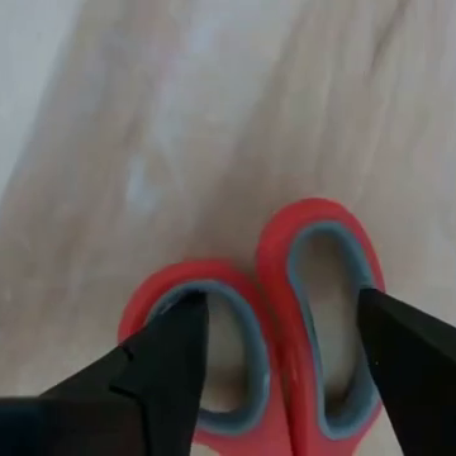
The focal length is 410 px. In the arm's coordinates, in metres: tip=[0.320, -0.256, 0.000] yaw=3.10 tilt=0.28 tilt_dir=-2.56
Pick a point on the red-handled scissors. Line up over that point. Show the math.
Red-handled scissors: pixel (290, 318)
Going straight down, the gripper lands at: (280, 303)
Offset right in the picture: about 0.001 m
Offset up in the picture: about -0.003 m
Picture right, in the arm's axes = (cos(yaw), sin(yaw)) = (cos(3.10), sin(3.10)) = (-0.999, 0.042)
Picture up, in the arm's axes = (-sin(yaw), cos(yaw)) = (-0.042, -0.999)
Move = offset right * picture right + offset up * picture up = 0.001 * (-0.999, 0.042) + (-0.003) * (-0.042, -0.999) = (-0.001, 0.003) m
New position = tip + move = (0.320, -0.256) + (-0.001, 0.003) = (0.319, -0.253) m
Distance to move = sqrt((-0.001)^2 + 0.003^2) = 0.003 m
Lined up before the move (within 0.02 m)? 0.003 < 0.02, so yes
